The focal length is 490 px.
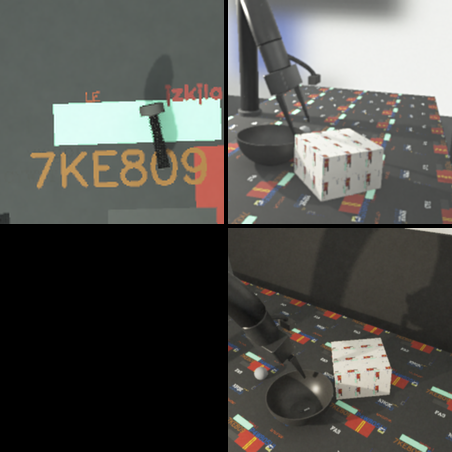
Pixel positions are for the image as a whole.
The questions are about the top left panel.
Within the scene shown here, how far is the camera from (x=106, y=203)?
193 mm

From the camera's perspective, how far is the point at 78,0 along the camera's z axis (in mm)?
194

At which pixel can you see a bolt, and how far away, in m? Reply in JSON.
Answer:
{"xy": [156, 132], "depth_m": 0.185}

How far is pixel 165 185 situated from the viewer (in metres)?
0.191

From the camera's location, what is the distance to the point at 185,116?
191 mm

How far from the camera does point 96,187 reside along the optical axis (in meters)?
0.194
